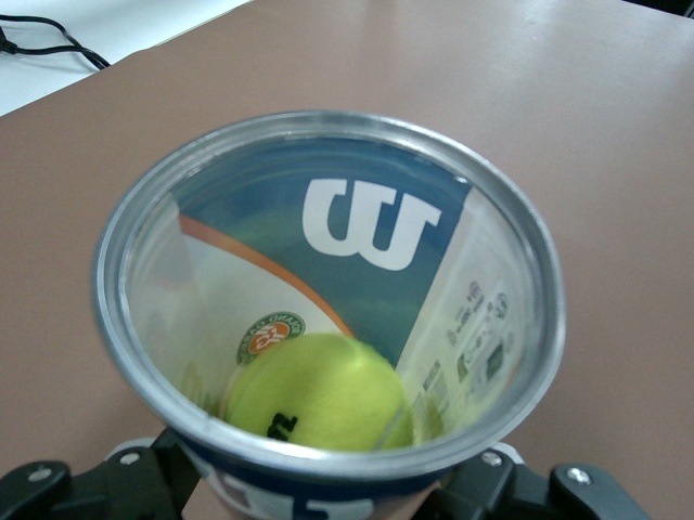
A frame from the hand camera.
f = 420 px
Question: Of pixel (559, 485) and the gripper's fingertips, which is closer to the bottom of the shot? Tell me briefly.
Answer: Pixel (559, 485) is nearer the bottom of the shot than the gripper's fingertips.

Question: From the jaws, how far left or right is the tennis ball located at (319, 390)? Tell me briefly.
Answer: Best guess: 0.2 centimeters left.

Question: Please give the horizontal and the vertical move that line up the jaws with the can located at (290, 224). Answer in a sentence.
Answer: Adjust 1.2 centimeters left and 7.7 centimeters up.

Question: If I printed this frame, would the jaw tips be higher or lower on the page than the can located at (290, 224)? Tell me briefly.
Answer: In the frame, the jaw tips appear lower than the can located at (290, 224).

